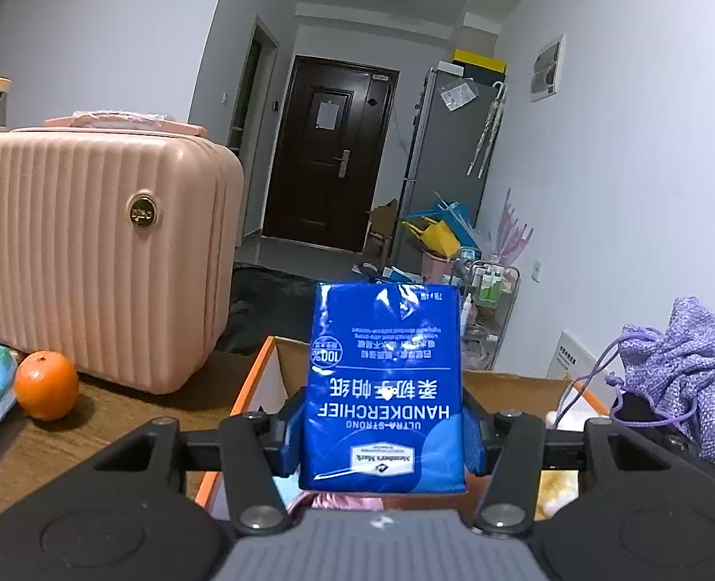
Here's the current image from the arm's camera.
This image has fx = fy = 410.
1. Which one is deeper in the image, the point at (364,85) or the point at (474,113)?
That's the point at (364,85).
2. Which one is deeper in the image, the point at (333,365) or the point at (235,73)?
That's the point at (235,73).
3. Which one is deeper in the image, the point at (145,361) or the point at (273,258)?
That's the point at (273,258).
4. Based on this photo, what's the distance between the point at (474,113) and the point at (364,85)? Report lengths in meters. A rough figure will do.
Around 2.0 m.
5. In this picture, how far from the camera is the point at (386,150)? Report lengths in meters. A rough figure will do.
Approximately 4.4 m.
